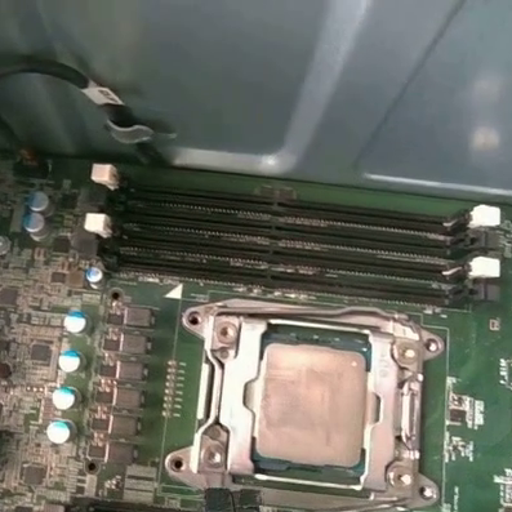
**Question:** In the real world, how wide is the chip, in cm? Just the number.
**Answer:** 4.0

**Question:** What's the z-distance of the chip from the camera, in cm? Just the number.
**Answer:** 18.8

